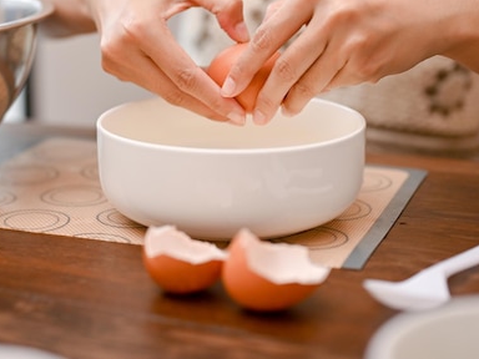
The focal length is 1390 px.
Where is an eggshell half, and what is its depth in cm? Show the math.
Location: (270, 273)
Edge pixels: (223, 267), (323, 281)
Apparent size = √((323 - 223)² + (281 - 267)²) = 101 px
Physical size ≈ 5.0 cm
Depth = focal length · physical size / apparent size = 1390 · 5.0 / 101 = 68.8 cm
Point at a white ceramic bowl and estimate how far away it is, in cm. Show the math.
Location: (230, 168)
Edge pixels: (100, 166), (362, 171)
Apparent size = √((362 - 100)² + (171 - 166)²) = 262 px
Physical size ≈ 14.7 cm
Depth = focal length · physical size / apparent size = 1390 · 14.7 / 262 = 78.0 cm
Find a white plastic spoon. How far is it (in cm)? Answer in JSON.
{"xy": [434, 278], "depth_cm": 72.7}
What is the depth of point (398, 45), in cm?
84.3
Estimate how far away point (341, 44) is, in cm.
81.8
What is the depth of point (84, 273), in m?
0.751
